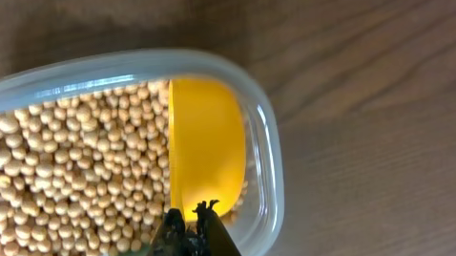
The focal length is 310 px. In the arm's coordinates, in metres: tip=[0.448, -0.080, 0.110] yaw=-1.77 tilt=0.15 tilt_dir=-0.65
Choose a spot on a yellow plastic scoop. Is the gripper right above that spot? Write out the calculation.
Yellow plastic scoop: pixel (207, 125)
Going straight down, the gripper lands at: (177, 166)
Error right in the picture ≈ 0.015 m
Error up in the picture ≈ 0.018 m
Picture right, in the arm's axes = (cos(yaw), sin(yaw)) = (cos(-1.77), sin(-1.77)) = (-0.198, -0.980)
Picture up, in the arm's axes = (-sin(yaw), cos(yaw)) = (0.980, -0.198)
Move = error right · picture right + error up · picture up = 0.015 · (-0.198, -0.980) + 0.018 · (0.980, -0.198) = (0.015, -0.018) m
Goal = tip + move = (0.448, -0.080) + (0.015, -0.018) = (0.463, -0.098) m
Length of the move = √(0.015² + (-0.018)²) = 0.023 m
Lined up (within 0.02 m)? 0.023 ≥ 0.02, so no
